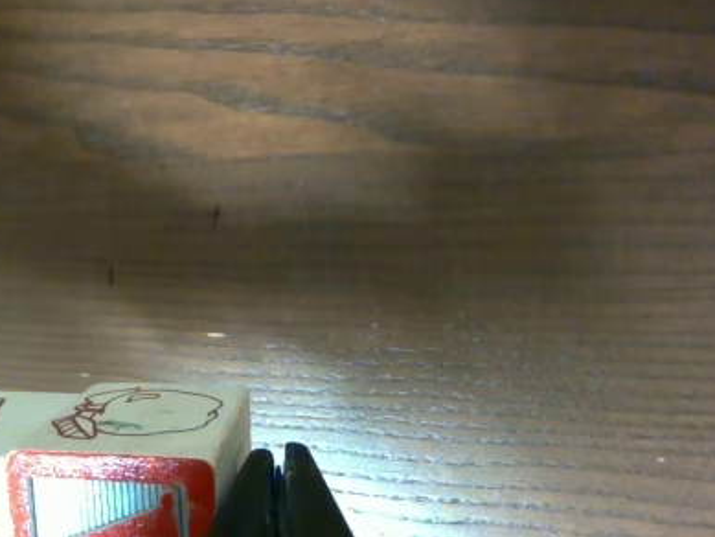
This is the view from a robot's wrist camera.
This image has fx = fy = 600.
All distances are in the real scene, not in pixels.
**How far would I have to move to get from the spot at (263, 164) to the spot at (230, 144) in a straight line?**
About 0.012 meters.

**For this image, determine the depth of the spot at (230, 144).**
About 0.171 meters.

**Tell me the distance between the spot at (39, 308) and the spot at (181, 28).**
About 0.097 meters.

**What distance separates the spot at (39, 308) from the camera?**
About 0.173 meters.

**distance from camera to the spot at (333, 427)?**
About 0.163 meters.

**What's the depth to the spot at (181, 28)?**
About 0.175 meters.

**Looking at this photo, what's the depth of the spot at (263, 164)?**
About 0.170 meters.

